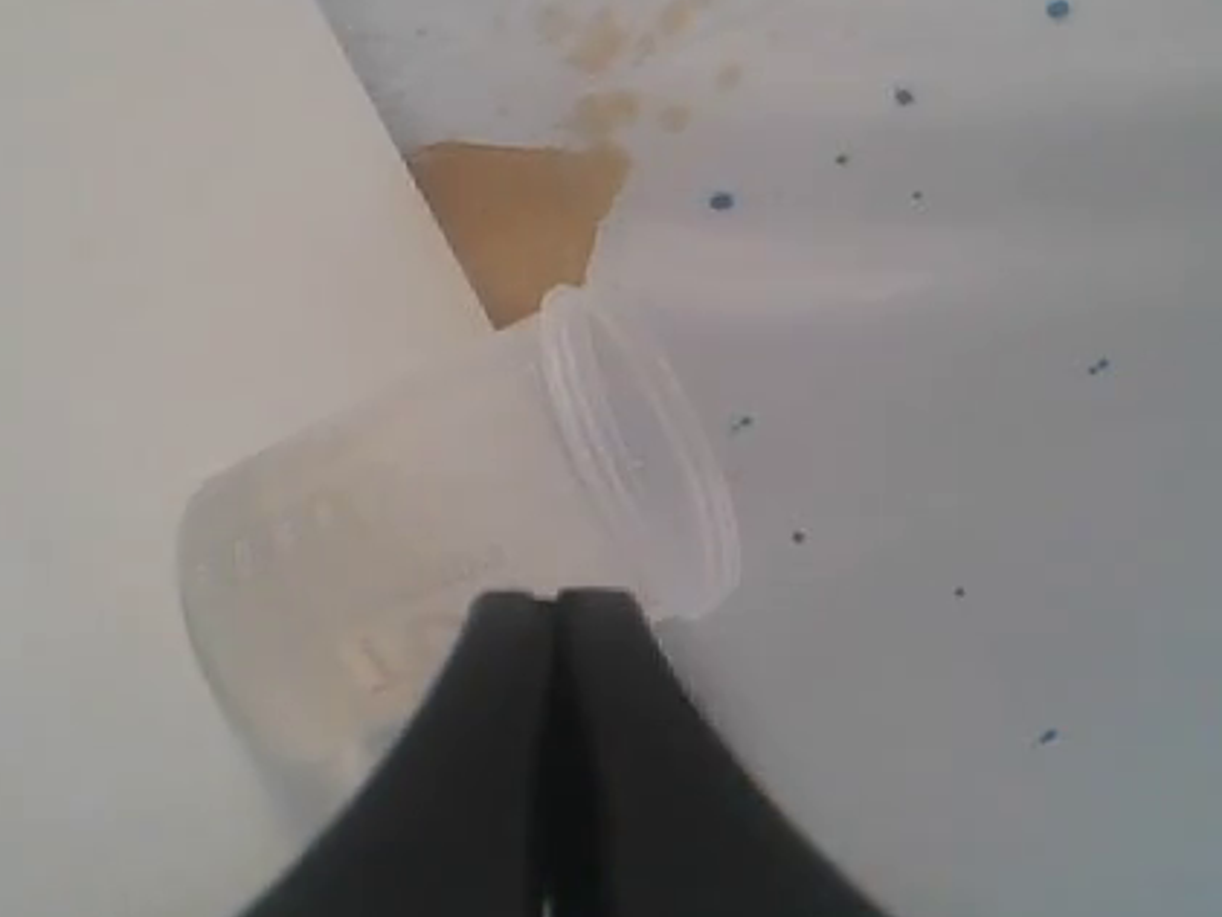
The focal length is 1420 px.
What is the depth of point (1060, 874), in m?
0.779
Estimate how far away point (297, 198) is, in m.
0.603
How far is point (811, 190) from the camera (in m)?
0.712
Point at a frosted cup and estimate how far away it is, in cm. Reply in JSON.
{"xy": [544, 462], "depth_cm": 37.4}
